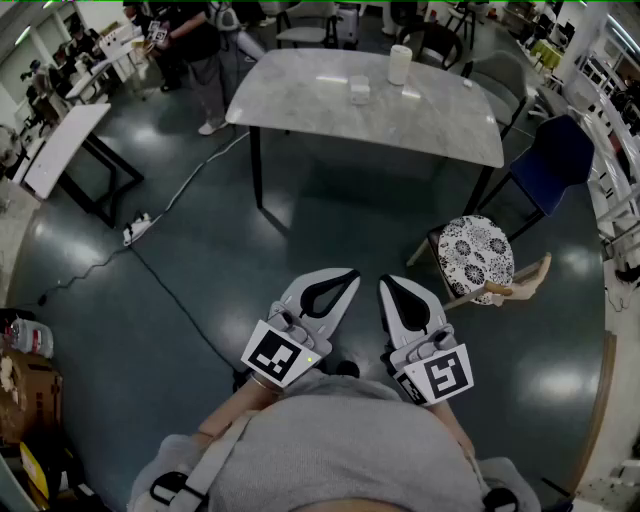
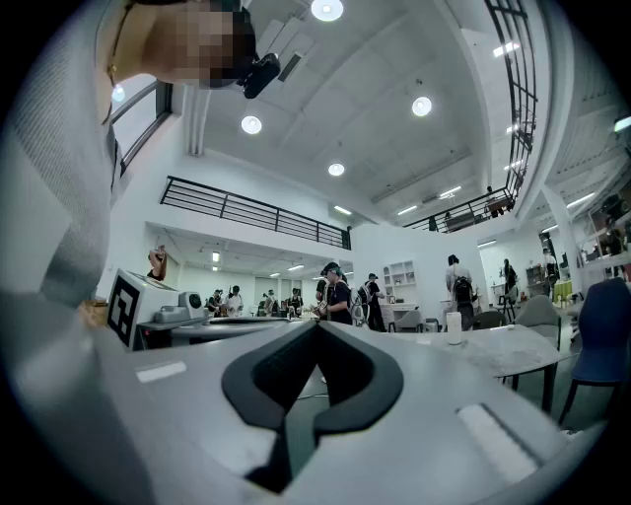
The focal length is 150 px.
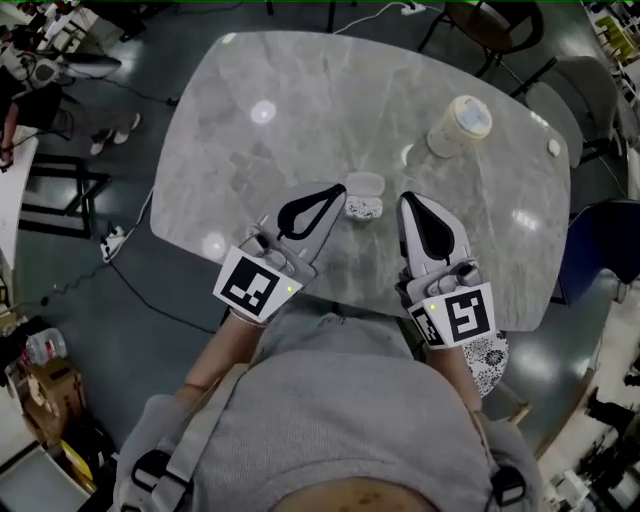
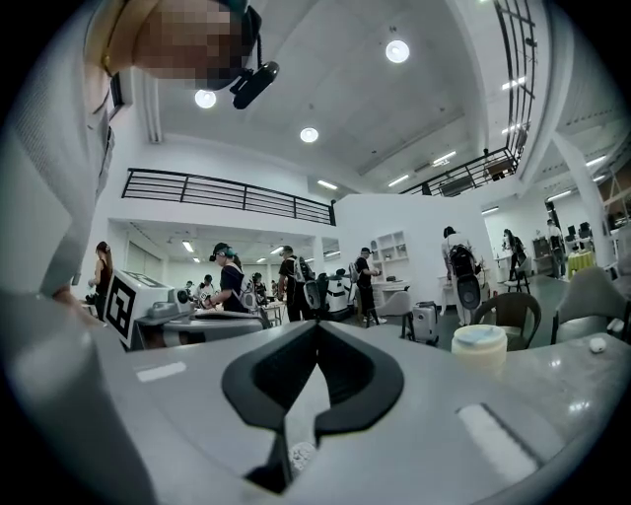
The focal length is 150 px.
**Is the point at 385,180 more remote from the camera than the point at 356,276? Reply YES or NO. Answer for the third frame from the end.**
YES

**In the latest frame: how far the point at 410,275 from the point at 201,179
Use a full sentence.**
The distance of the point at 410,275 from the point at 201,179 is about 542 cm.

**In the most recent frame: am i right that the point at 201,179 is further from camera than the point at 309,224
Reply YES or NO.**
NO

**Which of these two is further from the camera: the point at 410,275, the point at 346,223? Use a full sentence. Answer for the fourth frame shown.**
Of the point at 410,275 and the point at 346,223, the one with the larger depth is the point at 346,223.

